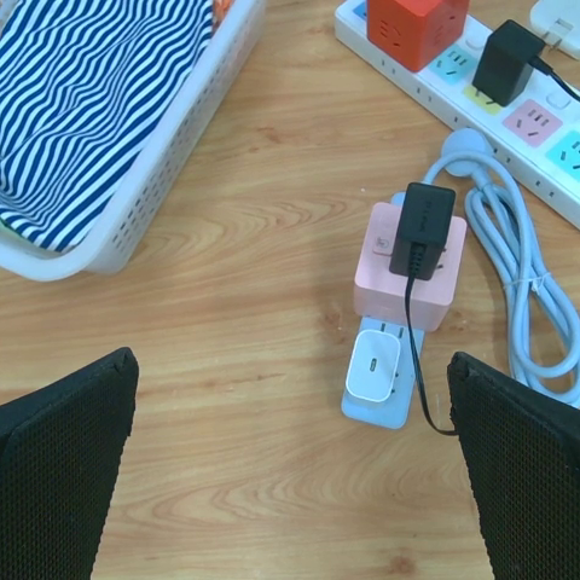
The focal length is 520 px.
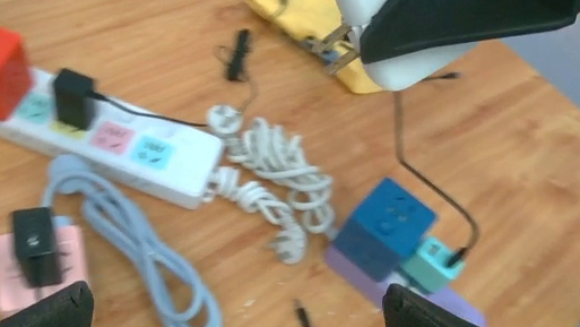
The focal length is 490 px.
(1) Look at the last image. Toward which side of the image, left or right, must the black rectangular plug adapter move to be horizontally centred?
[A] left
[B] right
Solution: [B] right
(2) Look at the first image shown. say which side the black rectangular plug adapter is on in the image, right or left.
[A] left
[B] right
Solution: [B] right
